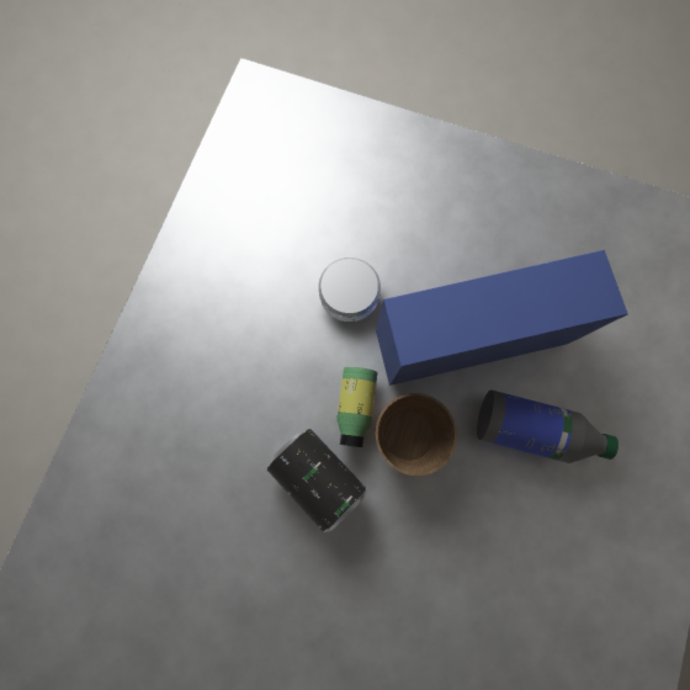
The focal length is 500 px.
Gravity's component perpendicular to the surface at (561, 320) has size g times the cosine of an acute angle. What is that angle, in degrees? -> 0 deg
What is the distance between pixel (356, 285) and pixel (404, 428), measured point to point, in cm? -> 20.2 cm
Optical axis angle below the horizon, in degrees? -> 78 deg
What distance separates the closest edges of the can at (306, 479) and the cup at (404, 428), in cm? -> 4.2 cm
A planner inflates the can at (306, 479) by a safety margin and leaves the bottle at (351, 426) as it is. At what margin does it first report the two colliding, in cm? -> 1.4 cm
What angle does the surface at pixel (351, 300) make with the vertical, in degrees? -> 90 deg
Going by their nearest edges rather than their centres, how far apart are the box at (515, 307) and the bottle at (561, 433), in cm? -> 3.8 cm
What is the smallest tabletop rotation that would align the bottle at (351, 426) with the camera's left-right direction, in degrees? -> 83 deg
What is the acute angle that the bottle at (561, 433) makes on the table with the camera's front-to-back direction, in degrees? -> 74 deg
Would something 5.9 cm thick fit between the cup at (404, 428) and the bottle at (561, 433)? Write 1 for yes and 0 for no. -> 0
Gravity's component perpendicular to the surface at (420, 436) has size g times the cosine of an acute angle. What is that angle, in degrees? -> 0 deg
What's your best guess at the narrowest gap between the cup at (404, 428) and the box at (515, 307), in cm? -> 2.2 cm
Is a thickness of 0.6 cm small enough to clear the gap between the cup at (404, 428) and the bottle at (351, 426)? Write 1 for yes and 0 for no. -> 1
